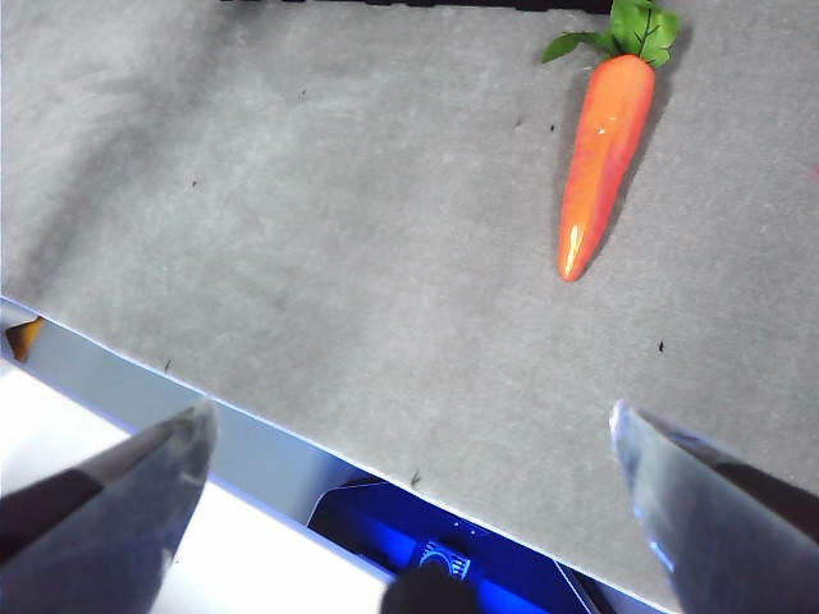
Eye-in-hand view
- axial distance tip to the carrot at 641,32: 11.1 in.
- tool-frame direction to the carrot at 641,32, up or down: Up.
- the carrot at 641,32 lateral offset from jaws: 5.5 in to the right.
